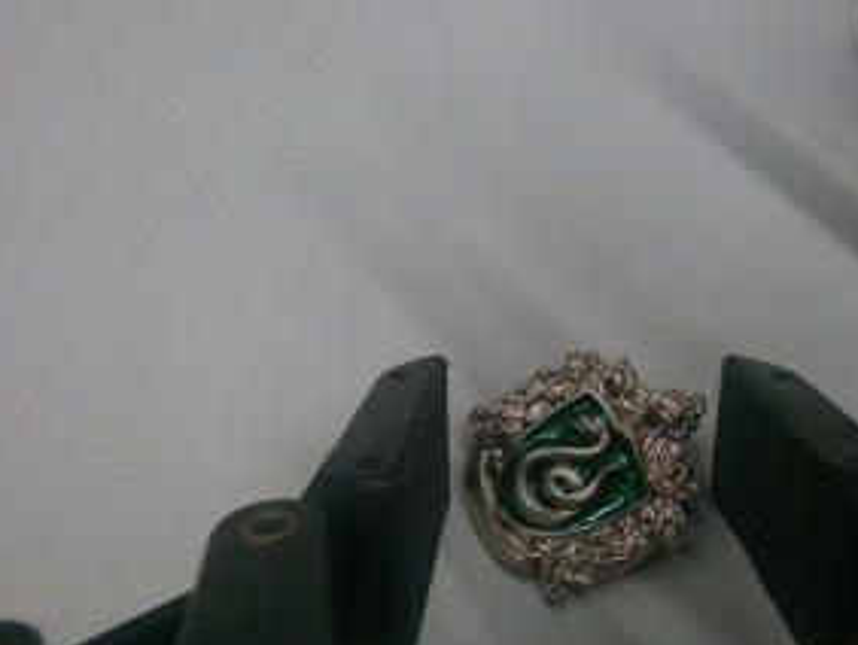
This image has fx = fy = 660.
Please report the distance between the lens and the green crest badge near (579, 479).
The camera is 10.0 centimetres from the green crest badge near (579, 479).
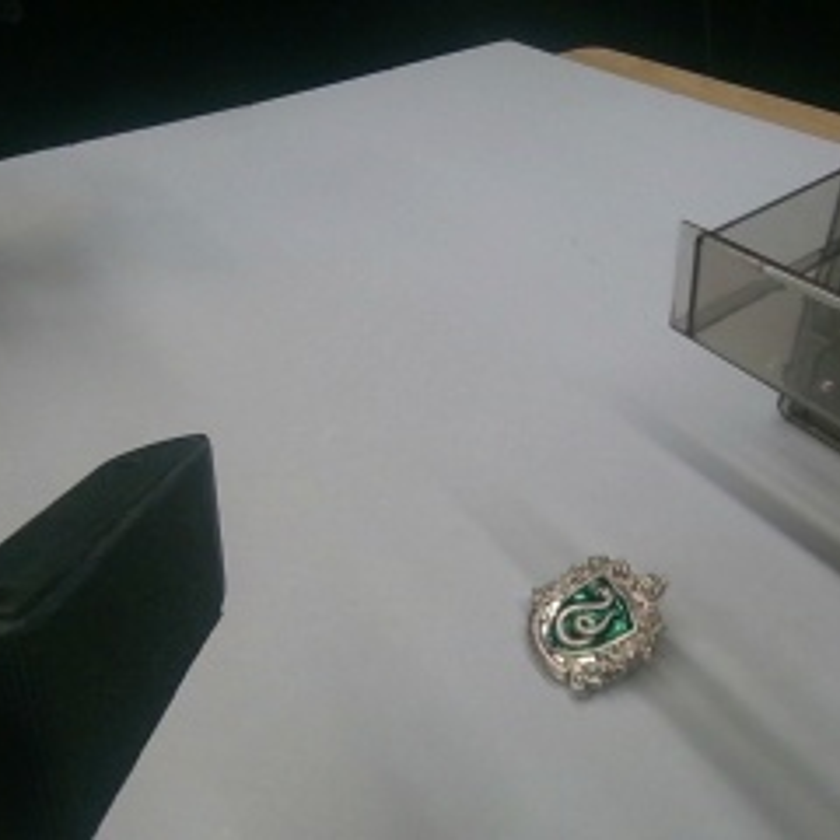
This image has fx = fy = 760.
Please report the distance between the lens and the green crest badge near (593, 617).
The camera is 20.0 centimetres from the green crest badge near (593, 617).
